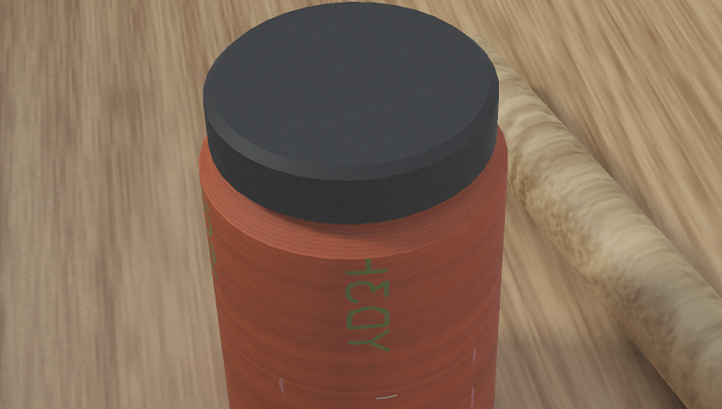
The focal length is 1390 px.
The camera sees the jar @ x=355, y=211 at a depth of 10.5 inches.
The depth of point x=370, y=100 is 11.0 inches.
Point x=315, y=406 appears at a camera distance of 11.9 inches.
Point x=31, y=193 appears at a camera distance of 16.9 inches.
